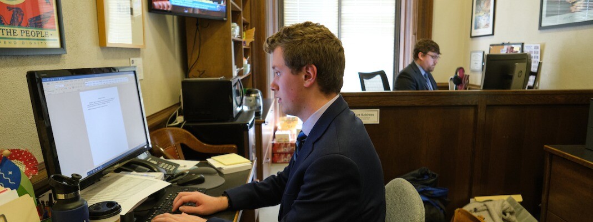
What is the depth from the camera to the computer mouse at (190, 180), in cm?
147.7
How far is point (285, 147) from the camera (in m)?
4.484
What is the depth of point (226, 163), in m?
1.691
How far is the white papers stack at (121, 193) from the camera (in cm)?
122.3
